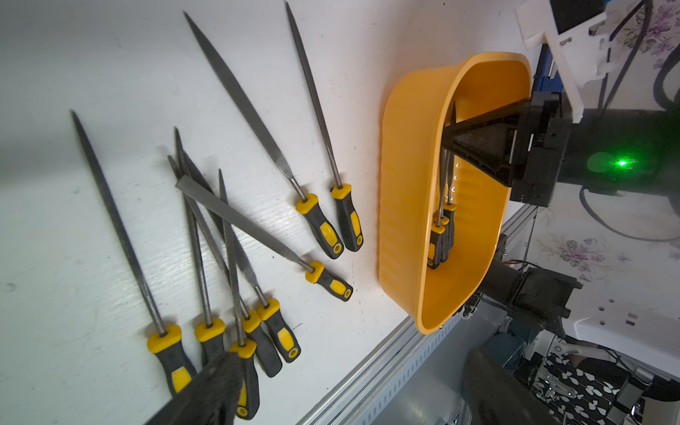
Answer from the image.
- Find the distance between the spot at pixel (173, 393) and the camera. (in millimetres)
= 174
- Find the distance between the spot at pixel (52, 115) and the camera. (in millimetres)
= 117
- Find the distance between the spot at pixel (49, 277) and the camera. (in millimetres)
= 133
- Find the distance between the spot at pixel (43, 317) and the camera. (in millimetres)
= 135
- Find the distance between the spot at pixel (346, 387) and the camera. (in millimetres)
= 333
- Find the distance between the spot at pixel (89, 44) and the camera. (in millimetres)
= 117
